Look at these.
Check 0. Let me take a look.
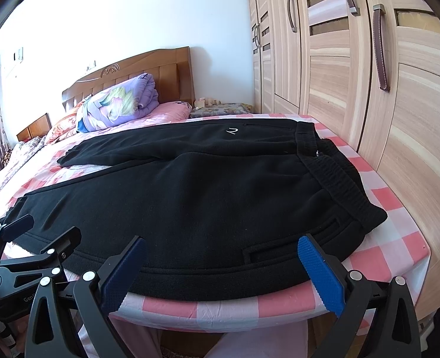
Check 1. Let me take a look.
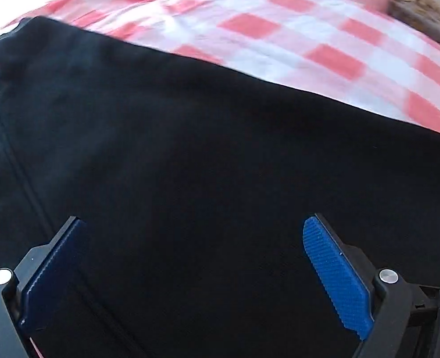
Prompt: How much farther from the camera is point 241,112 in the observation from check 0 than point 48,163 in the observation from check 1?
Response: 128.9 centimeters

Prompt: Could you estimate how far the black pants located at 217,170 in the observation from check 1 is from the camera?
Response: 16.7 centimeters

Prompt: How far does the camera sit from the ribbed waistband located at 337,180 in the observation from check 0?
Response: 22.4 centimeters

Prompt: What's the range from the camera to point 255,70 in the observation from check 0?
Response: 145.2 centimeters

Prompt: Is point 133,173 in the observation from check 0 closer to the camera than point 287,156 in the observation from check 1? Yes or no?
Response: no

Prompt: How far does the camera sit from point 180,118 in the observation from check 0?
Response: 127.0 centimeters

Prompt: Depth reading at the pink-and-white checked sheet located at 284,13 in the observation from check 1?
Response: 31.0 centimeters

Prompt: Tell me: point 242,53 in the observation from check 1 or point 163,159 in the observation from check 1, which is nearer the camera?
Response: point 163,159 in the observation from check 1

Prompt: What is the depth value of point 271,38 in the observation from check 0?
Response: 83.0 centimeters

